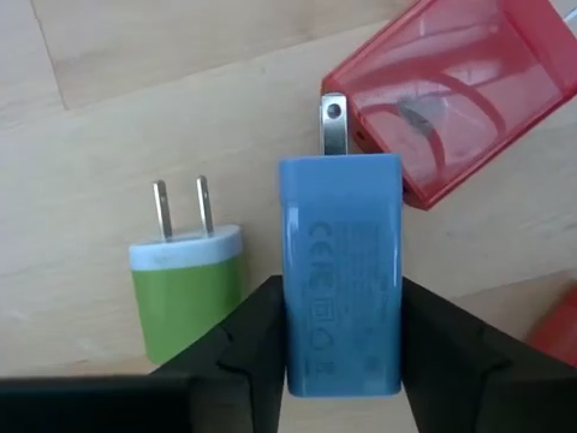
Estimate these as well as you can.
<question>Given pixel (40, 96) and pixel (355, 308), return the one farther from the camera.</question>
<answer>It's pixel (40, 96).</answer>
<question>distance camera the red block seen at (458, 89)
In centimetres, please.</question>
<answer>Around 9.3cm.</answer>
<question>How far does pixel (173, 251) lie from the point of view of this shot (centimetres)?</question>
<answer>That's 10.7cm.</answer>
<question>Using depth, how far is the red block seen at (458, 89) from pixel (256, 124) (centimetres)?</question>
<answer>Close to 6.3cm.</answer>
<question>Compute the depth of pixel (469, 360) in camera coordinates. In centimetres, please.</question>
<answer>Looks like 6.2cm.</answer>
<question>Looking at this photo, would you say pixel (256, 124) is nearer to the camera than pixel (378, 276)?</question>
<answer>no</answer>
